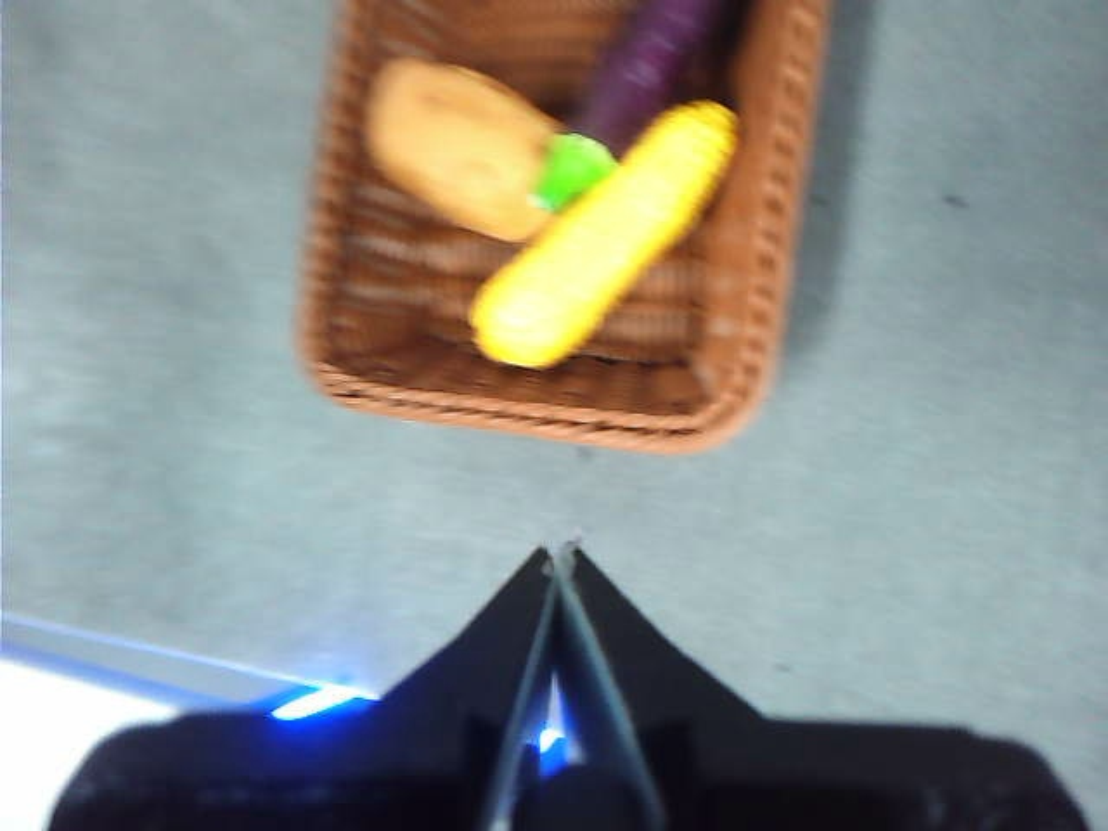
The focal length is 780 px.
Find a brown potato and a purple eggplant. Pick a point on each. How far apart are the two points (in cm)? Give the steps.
Brown potato: at (454, 146), depth ≈ 29.5 cm
Purple eggplant: at (650, 59), depth ≈ 29.0 cm
Difference across the image ≈ 7.9 cm
Depth difference = 29.5 - 29.0 = 0.5 cm
Straight-line distance = sqrt(difference across the image^2 + depth difference^2) = sqrt(7.9^2 + 0.5^2) = 7.9 cm
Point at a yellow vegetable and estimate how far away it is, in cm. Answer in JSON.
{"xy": [606, 234], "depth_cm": 30.1}
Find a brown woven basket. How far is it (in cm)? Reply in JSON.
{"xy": [762, 243], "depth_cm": 27.3}
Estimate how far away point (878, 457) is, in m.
0.326
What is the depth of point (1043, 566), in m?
0.312
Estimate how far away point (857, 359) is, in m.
0.328
